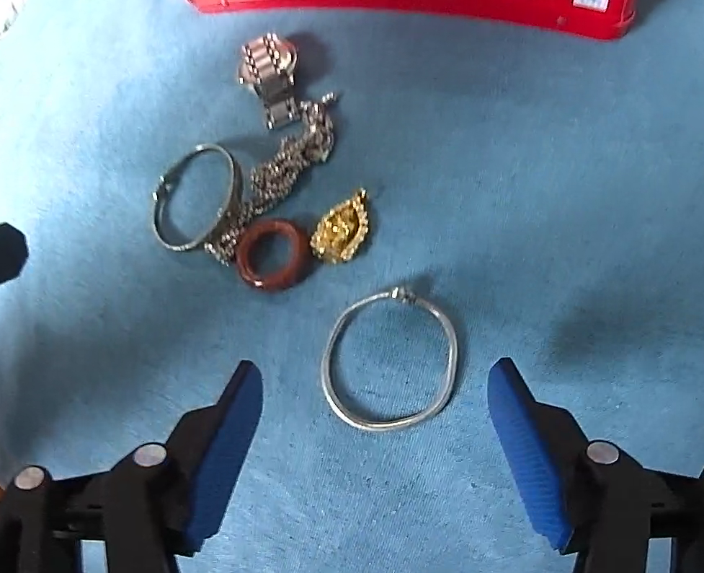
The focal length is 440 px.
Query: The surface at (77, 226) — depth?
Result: roughly 0.200 m
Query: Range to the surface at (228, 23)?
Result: roughly 0.209 m
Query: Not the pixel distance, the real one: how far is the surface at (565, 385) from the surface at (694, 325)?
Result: roughly 0.054 m
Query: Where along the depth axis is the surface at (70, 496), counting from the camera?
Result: roughly 0.069 m
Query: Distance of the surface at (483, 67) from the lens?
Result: roughly 0.163 m
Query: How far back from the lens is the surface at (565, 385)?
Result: roughly 0.130 m
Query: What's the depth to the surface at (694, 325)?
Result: roughly 0.121 m
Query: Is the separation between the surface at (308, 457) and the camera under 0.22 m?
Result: yes
